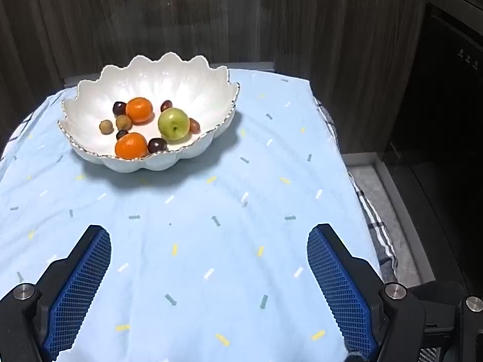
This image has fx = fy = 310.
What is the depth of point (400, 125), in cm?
80.6
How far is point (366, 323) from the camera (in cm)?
6.3
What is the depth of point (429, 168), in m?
0.67
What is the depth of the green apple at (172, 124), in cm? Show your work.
True size ≈ 4.7 cm
Edge pixels: (158, 129), (189, 119)
Apparent size = √((189 - 158)² + (129 - 119)²) = 33 px
Depth = focal length × true size / apparent size = 310 × 4.7 / 33 = 44.2 cm
